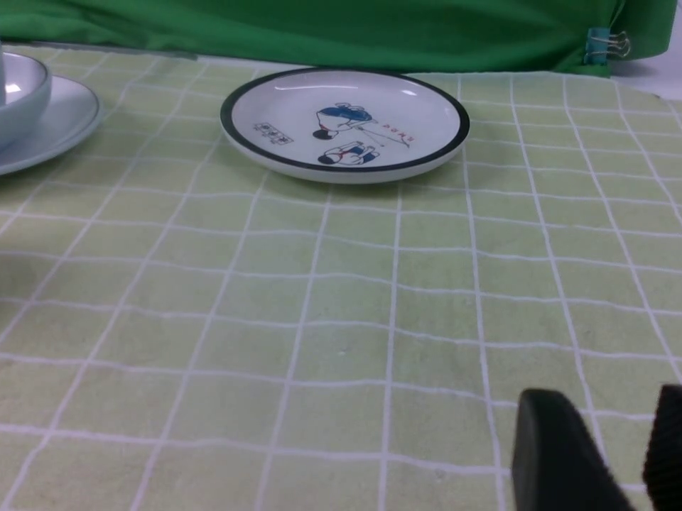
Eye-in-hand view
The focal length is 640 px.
How far would I have to move to get from the surface at <323, 384> to the surface at <15, 118> in a straight line?
(1) 562 millimetres
(2) 289 millimetres
Answer:
2
Quick one: depth of the surface at <42, 333>?
(1) 720 millimetres
(2) 1555 millimetres
(3) 334 millimetres
Answer:
3
Guess how far the surface at <323, 384> is from the lens.
(1) 305 millimetres
(2) 595 millimetres
Answer:
1
Which is closer to the camera if you compare the surface at <305, 101> and the surface at <123, 323>?
(1) the surface at <123, 323>
(2) the surface at <305, 101>
Answer:
1
